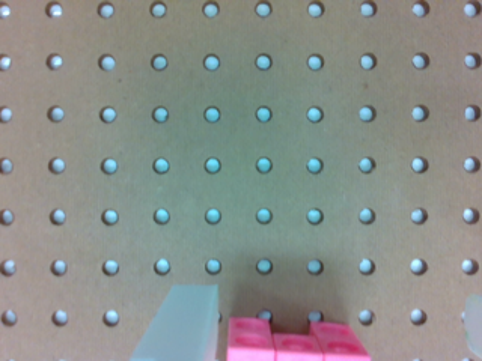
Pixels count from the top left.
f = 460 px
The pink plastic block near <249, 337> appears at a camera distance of nineteen centimetres.
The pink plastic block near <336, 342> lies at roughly nineteen centimetres from the camera.
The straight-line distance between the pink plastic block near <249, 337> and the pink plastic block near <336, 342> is four centimetres.
